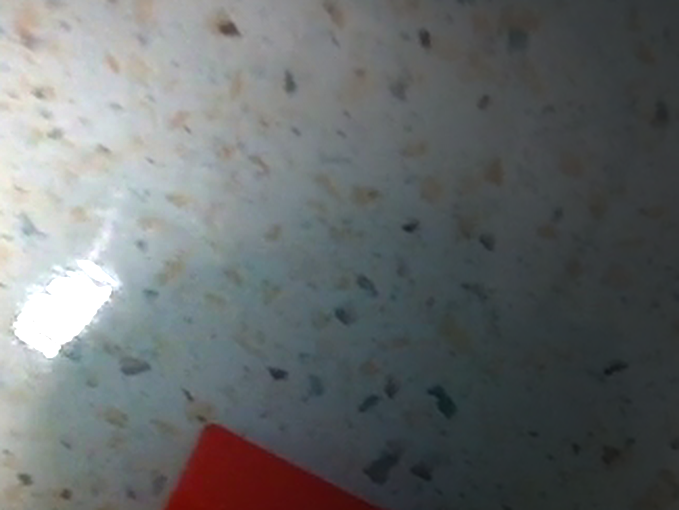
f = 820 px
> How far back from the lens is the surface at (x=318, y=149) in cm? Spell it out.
nine centimetres
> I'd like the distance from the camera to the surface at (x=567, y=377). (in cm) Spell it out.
nine centimetres
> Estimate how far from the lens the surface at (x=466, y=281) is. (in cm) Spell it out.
nine centimetres
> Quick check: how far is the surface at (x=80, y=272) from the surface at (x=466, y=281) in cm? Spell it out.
four centimetres
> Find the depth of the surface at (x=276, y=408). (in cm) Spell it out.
ten centimetres
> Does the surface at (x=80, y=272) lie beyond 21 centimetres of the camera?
no
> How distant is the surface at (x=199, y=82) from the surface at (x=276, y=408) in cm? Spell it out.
four centimetres
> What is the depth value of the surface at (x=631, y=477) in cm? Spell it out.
ten centimetres
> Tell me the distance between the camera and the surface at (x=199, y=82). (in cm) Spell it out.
nine centimetres
